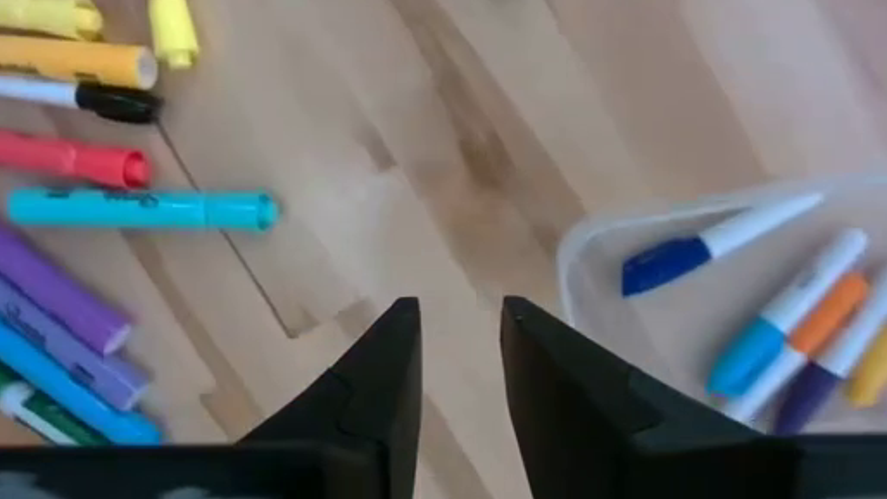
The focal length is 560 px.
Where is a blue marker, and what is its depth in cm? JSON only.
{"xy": [38, 206], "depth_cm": 25.0}
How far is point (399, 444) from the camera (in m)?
0.071
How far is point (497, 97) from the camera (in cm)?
24.0
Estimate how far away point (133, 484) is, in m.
0.034
